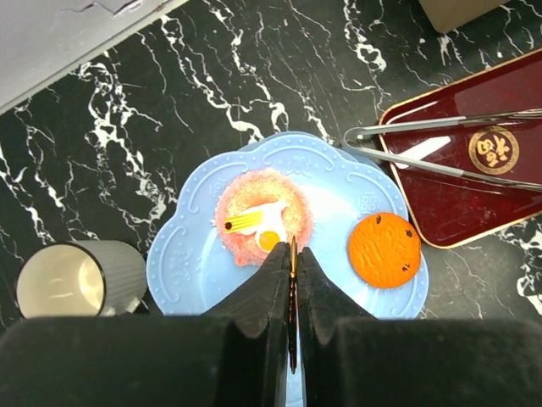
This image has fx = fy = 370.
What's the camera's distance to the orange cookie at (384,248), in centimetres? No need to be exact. 20 centimetres from the camera.
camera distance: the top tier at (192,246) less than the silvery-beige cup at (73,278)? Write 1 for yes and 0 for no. 1
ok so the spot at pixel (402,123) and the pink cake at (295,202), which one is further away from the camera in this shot The spot at pixel (402,123) is more distant.
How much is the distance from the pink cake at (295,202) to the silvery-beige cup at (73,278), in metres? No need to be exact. Straight line: 0.28 metres.
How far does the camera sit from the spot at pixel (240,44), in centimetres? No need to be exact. Roughly 45 centimetres from the viewpoint.
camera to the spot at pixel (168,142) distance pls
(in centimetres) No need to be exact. Approximately 45 centimetres.
